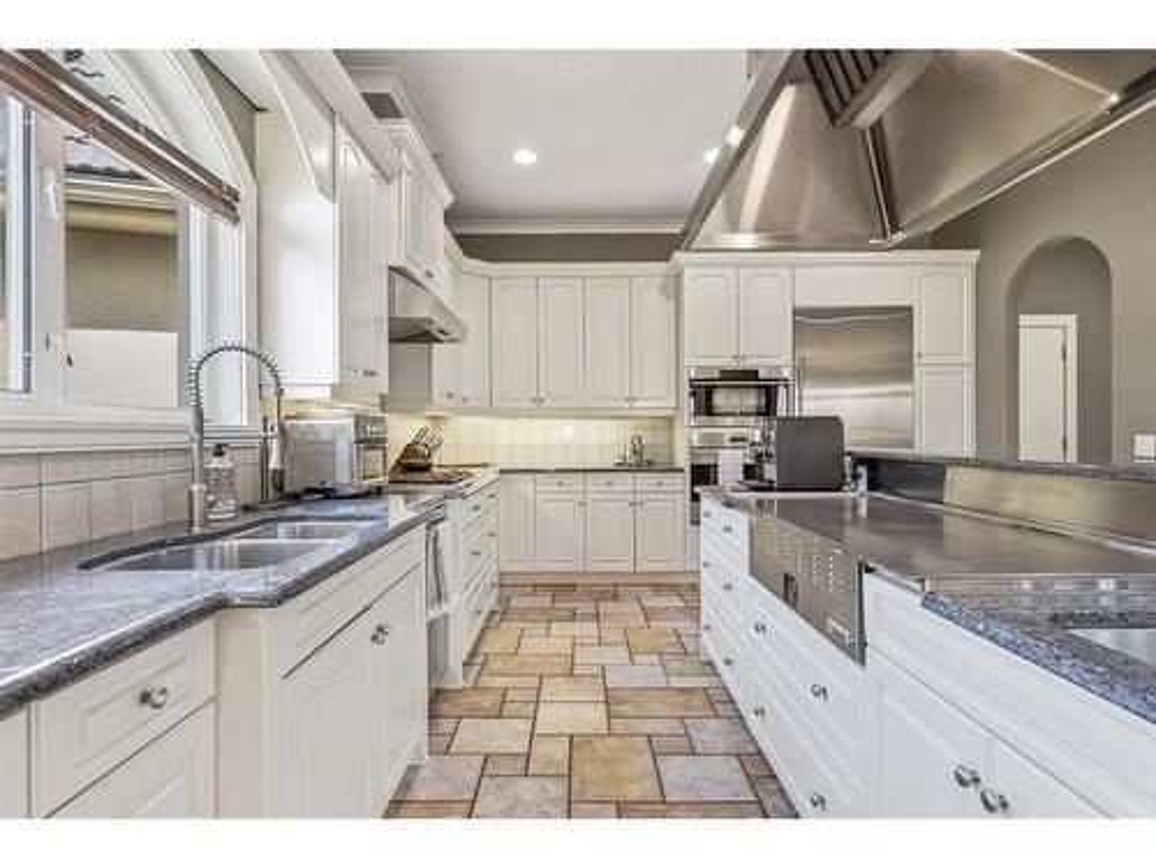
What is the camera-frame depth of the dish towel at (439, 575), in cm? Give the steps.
Opposite edges: (438, 520), (439, 618)
Real size across the line of sight ≈ 38.1 cm
Apparent size = sqrt((439 - 438)^2 + (618 - 520)^2) = 98 px
Focal length ≈ 700 px
Distance = focal length * real size / apparent size = 700 * 38.1 / 98 = 272.1 cm
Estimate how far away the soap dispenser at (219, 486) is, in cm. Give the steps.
Opposite edges: (219, 443), (222, 519)
Real size across the line of sight ≈ 23.7 cm
Apparent size = sqrt((222 - 219)^2 + (519 - 443)^2) = 76 px
Distance = focal length * real size / apparent size = 700 * 23.7 / 76 = 218.3 cm
